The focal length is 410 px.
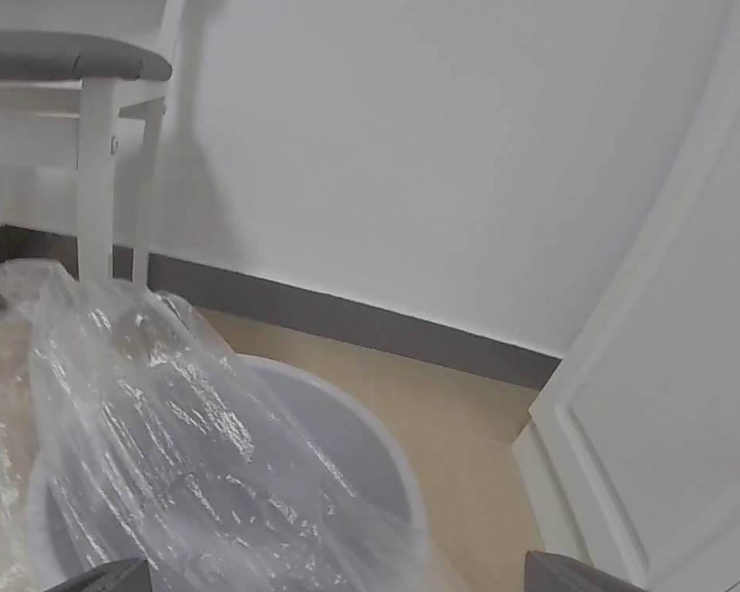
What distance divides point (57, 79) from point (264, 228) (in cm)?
50.0

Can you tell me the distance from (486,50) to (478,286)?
0.41 metres

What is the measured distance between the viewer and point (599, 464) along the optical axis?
1.531 ft

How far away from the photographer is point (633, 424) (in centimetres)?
43.5

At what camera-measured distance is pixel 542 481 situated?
570 millimetres

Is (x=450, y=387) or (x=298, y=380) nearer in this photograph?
(x=298, y=380)

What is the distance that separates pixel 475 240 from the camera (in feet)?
2.43

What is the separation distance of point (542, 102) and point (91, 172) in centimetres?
65.5

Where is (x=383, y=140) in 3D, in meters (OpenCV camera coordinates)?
(0.025, -0.254, 0.656)

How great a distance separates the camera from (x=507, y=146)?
665 mm

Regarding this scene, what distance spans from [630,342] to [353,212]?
0.47m

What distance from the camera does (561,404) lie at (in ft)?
1.90

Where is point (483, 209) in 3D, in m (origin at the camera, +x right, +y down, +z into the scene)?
(0.201, -0.155, 0.714)

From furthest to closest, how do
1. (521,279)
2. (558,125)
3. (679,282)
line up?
(521,279) > (558,125) > (679,282)

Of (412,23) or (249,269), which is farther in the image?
(249,269)

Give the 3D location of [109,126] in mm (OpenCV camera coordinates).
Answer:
(-187, -131, 257)

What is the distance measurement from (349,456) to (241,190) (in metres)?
0.53

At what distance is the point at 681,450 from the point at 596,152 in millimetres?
523

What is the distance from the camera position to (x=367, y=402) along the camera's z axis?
675 mm

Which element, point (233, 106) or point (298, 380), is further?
point (233, 106)

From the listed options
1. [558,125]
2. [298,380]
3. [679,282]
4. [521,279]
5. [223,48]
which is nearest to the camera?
[298,380]

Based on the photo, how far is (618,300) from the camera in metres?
0.53

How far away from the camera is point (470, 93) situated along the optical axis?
0.63 m
